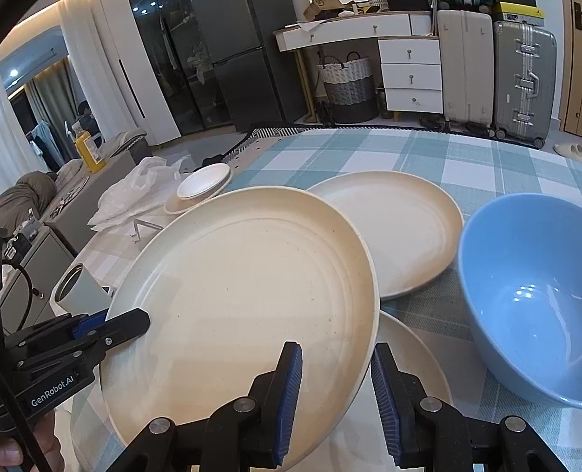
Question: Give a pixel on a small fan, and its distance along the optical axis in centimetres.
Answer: This photo doesn't show any small fan.

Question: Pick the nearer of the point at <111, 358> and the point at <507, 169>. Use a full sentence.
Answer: Comparing how far the point at <111, 358> and the point at <507, 169> are from the camera, the nearer is the point at <111, 358>.

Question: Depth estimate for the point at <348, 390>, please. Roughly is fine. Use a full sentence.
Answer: Judging by eye, the point at <348, 390> is 11 centimeters from the camera.

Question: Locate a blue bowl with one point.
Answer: <558, 304>

